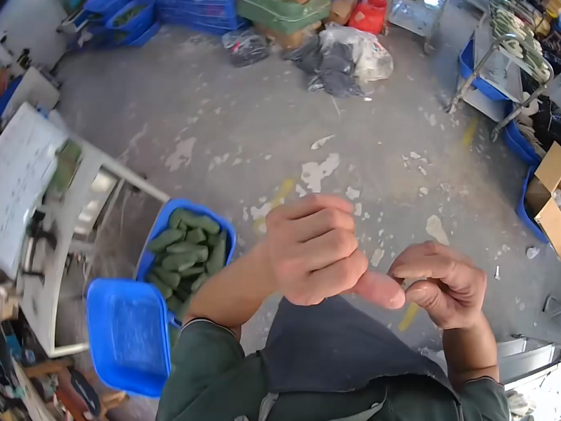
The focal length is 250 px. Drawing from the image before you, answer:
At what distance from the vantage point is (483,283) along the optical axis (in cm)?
14.5

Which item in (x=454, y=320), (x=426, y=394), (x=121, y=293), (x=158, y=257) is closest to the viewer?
(x=454, y=320)

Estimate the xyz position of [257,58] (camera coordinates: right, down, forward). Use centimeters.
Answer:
(-21.3, -112.7, 161.1)

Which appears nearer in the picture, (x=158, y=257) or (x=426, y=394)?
(x=426, y=394)

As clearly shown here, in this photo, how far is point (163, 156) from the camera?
163.5cm

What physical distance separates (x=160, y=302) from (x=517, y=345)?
6.503 feet

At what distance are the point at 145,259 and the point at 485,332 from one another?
1496mm

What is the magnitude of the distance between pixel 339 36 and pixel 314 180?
1047mm

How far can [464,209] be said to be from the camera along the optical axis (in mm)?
1239

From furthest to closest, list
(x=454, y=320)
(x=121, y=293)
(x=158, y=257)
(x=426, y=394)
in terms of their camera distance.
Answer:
(x=158, y=257)
(x=121, y=293)
(x=426, y=394)
(x=454, y=320)

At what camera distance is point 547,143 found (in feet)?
2.972

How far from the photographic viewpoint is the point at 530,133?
39.08 inches

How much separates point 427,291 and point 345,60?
1.748 meters

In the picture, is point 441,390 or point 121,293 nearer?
point 441,390

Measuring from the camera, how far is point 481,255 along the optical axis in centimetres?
114.6

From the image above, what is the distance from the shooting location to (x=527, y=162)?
104.6 cm

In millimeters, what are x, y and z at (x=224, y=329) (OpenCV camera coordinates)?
(-86, 167, 323)

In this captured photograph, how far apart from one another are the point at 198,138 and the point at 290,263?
163.7 centimetres

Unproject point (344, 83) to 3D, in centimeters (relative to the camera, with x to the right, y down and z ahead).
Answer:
(40.2, -86.0, 149.2)

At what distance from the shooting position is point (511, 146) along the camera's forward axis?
45.43 inches

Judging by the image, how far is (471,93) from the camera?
1.228 meters

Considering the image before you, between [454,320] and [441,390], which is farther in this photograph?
[441,390]

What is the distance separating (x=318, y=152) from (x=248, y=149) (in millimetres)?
435
